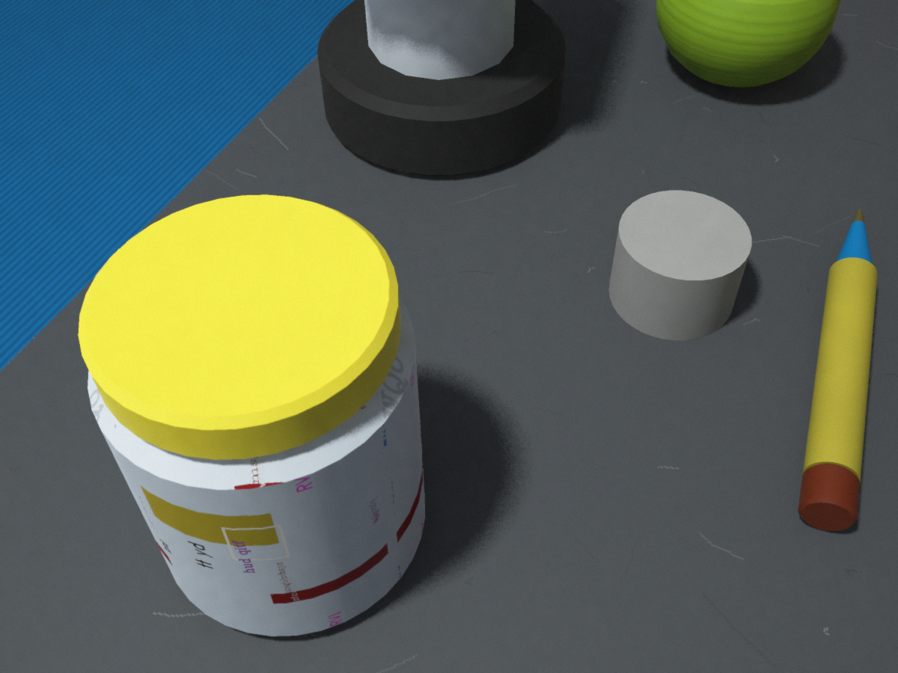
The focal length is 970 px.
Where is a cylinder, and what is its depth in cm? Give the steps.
Location: (678, 264)
Edge pixels: (659, 337), (696, 192)
Size in the image = √((696 − 659)² + (337 − 192)²) = 150 px
Physical size ≈ 5.4 cm
Depth = focal length × physical size / size in the image = 970 × 5.4 / 150 = 34.9 cm
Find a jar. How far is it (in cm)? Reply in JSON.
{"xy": [263, 407], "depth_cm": 20.0}
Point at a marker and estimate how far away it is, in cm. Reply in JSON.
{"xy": [840, 389], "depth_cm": 30.9}
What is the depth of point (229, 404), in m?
0.20
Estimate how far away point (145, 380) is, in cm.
20.5
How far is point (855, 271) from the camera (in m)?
0.34
